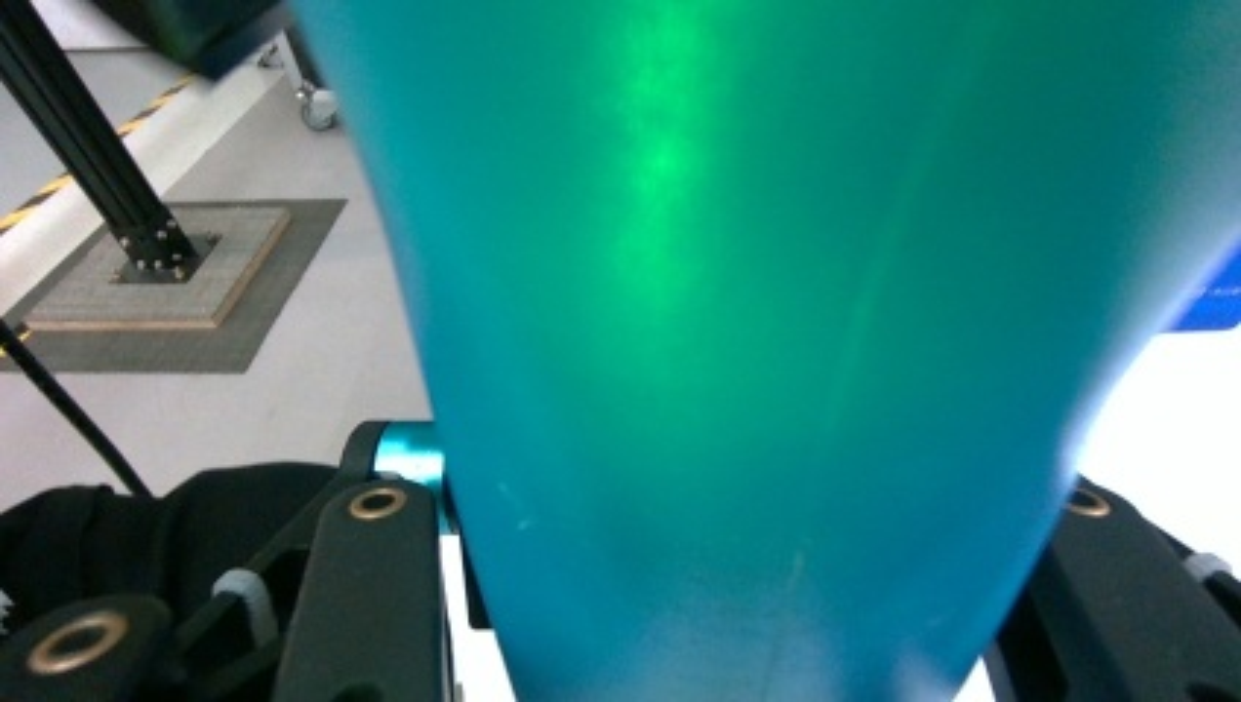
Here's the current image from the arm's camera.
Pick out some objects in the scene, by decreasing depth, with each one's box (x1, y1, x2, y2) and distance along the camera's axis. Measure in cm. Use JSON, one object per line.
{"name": "caster wheel", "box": [301, 99, 337, 132], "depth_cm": 188.4}
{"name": "gray floor mat", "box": [9, 199, 345, 374], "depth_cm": 125.1}
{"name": "black metal post", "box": [0, 0, 199, 281], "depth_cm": 112.3}
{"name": "blue object", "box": [1171, 246, 1241, 331], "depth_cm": 29.5}

